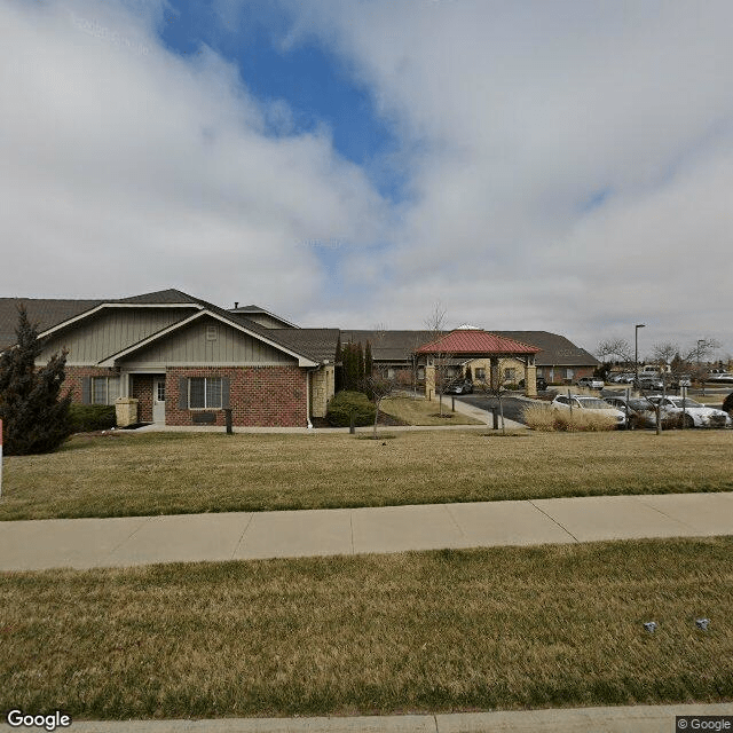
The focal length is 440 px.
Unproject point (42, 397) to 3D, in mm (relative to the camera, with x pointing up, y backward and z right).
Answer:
(-845, -11812, -8684)

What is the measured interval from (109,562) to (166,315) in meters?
18.7

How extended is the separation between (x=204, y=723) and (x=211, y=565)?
2.26m

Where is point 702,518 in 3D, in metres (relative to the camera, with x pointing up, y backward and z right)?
(-2.08, -6.03, 4.61)

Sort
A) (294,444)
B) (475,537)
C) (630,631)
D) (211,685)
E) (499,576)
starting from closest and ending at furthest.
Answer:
(211,685) < (630,631) < (499,576) < (475,537) < (294,444)

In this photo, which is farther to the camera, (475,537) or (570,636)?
(475,537)

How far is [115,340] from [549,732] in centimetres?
2286

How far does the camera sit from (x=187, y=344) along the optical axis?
18.7 m

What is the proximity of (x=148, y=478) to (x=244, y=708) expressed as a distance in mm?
6708

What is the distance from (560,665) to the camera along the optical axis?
3027mm

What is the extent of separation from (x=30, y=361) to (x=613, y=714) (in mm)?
14627

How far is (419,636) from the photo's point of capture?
11.1 ft

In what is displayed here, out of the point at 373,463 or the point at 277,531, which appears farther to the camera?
the point at 373,463

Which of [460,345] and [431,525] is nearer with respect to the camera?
[431,525]

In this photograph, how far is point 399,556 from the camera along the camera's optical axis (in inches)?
193

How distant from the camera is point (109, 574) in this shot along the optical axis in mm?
4520

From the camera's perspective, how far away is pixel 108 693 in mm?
2812

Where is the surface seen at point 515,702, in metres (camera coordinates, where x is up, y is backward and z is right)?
(-2.08, -2.72, 0.93)

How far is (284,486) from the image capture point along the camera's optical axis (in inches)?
307

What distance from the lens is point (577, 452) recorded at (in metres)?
10.6

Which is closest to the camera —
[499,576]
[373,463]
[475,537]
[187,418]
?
[499,576]

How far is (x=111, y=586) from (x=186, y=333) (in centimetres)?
1582

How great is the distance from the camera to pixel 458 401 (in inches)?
1368
